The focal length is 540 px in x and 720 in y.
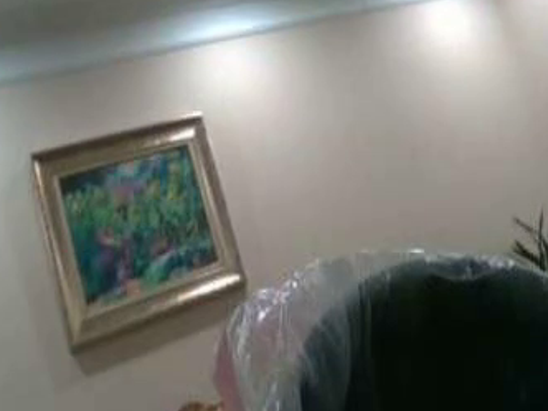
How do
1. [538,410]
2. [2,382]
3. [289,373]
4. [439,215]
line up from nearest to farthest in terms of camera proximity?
[289,373] < [538,410] < [2,382] < [439,215]

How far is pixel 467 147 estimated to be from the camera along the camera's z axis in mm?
3134

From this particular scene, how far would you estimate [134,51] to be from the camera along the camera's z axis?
8.435ft

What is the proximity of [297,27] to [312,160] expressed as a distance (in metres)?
0.585

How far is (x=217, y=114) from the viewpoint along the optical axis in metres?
2.631

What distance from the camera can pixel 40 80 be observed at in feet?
7.776

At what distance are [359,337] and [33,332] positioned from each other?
6.767 feet

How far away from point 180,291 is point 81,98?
79.2 cm

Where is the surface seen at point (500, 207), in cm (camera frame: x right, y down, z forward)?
(127.3, 1.4, 310.2)

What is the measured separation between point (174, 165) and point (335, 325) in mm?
2252

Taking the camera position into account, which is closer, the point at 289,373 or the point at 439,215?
the point at 289,373

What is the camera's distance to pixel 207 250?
2.411 meters

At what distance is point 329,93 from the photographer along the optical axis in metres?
2.902

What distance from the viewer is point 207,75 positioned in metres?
2.675

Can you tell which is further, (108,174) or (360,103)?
(360,103)

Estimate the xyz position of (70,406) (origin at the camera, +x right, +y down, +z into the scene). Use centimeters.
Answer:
(-80.2, 59.0, 201.0)

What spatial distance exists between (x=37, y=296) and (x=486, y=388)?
2.108 meters

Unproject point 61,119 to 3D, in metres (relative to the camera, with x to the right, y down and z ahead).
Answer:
(-0.936, -0.281, 2.352)

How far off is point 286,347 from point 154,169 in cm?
223.4

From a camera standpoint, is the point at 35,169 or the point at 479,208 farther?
the point at 479,208

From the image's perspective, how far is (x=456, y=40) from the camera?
333.9 cm

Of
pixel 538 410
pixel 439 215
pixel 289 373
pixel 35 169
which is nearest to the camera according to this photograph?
pixel 289 373

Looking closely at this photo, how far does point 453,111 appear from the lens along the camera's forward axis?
316.8 cm
